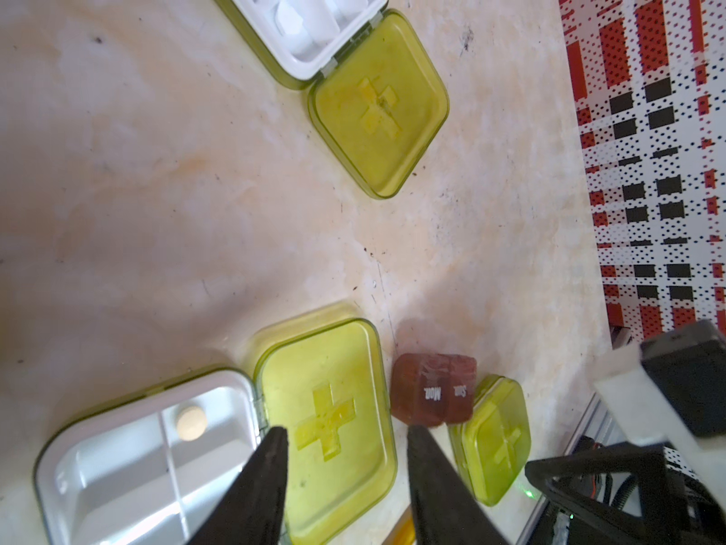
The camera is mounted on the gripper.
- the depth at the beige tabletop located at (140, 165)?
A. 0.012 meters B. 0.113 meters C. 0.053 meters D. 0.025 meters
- B. 0.113 meters
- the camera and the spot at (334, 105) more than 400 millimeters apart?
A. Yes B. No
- B. No
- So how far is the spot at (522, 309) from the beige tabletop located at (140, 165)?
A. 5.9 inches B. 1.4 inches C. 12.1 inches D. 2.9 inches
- C. 12.1 inches
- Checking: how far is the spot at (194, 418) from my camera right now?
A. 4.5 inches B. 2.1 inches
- A. 4.5 inches
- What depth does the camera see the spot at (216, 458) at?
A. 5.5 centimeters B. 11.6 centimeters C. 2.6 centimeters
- B. 11.6 centimeters
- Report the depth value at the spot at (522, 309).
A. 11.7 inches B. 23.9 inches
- A. 11.7 inches
